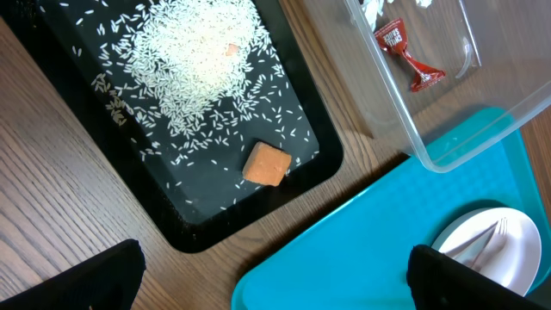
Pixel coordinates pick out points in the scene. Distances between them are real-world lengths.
Prompt: I'm wondering how far the point at column 530, row 180 is from the point at column 123, row 127.
Response: About 0.493 m apart.

Prompt: Between the point at column 123, row 127 and the point at column 479, row 111, which is at greater depth?
Response: It would be the point at column 479, row 111.

Prompt: What's the 3D distance the point at column 211, row 96 to the point at column 479, row 111?
Response: ~0.320 m

Prompt: Tell me how far into the scene the point at column 211, row 96 sits, measured from the camera.
Response: Around 0.270 m.

Prompt: Of the point at column 530, row 180 and the point at column 487, row 21, which sits deeper in the scene?
Response: The point at column 530, row 180.

Prompt: Depth check: is the point at column 59, row 164 in front of the point at column 490, row 100 from the camera's point of view?
Response: yes

